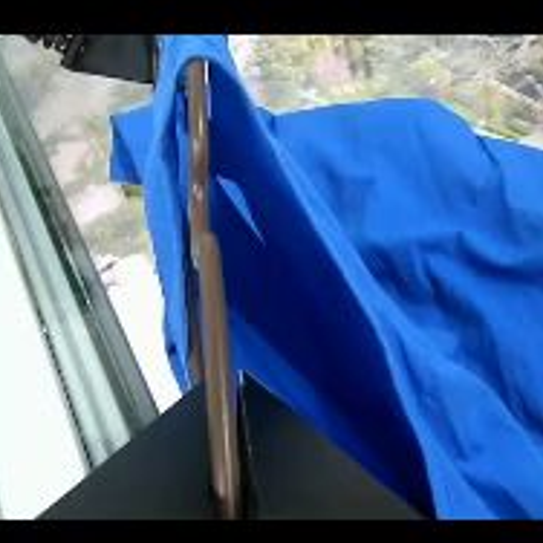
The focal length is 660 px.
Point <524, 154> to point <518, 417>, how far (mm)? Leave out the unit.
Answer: 238
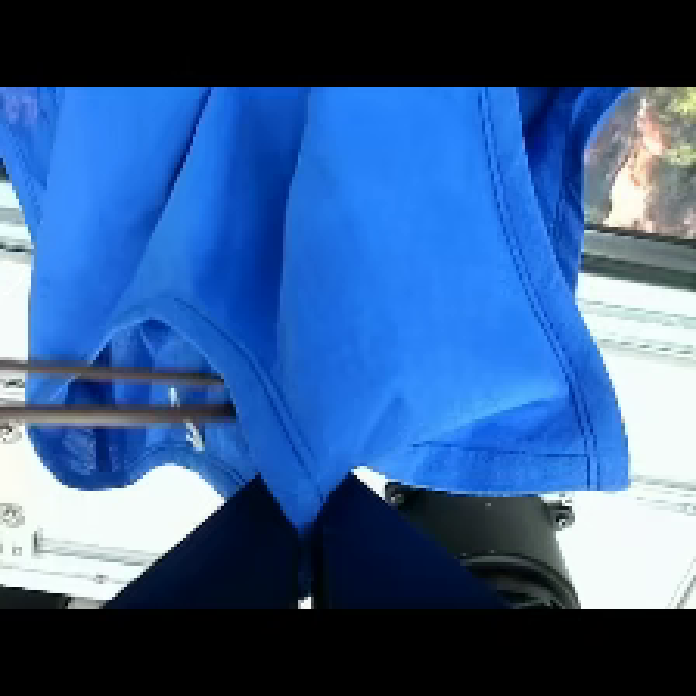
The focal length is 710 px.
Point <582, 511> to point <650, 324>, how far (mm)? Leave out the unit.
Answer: 136
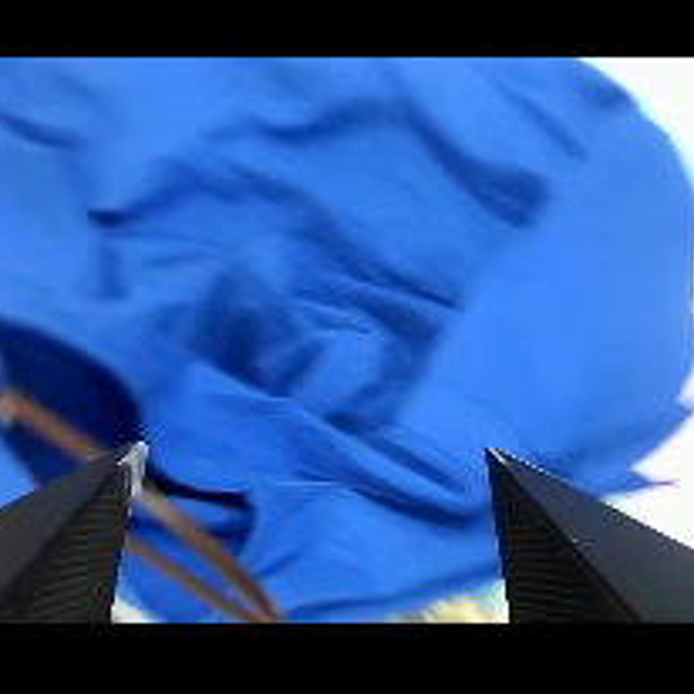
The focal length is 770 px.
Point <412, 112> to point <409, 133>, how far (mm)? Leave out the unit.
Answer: 14
